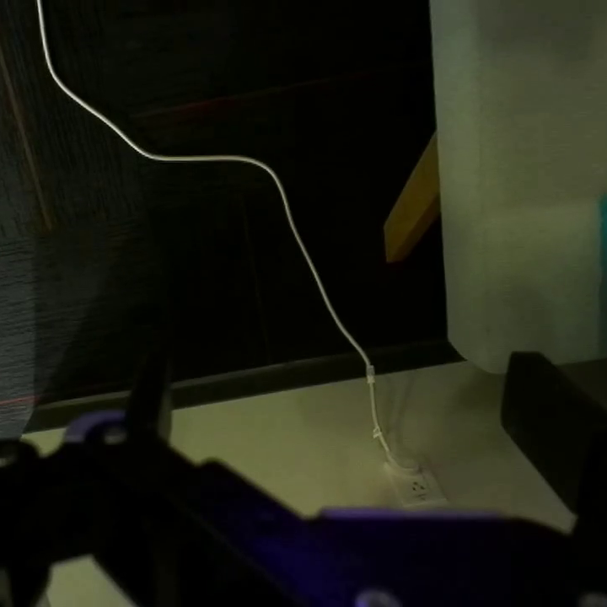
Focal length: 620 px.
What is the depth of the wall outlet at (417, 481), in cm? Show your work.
Actual span ≈ 7.1 cm
Endpoints: (395, 492), (433, 475)
Span in the image = √((433 − 395)² + (492 − 475)²) = 42 px
Distance = focal length × actual span ÷ span in the image = 620 × 7.1 ÷ 42 = 104.8 cm
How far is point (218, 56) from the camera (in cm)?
119.8
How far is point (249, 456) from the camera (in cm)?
118.1
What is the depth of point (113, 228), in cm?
132.3
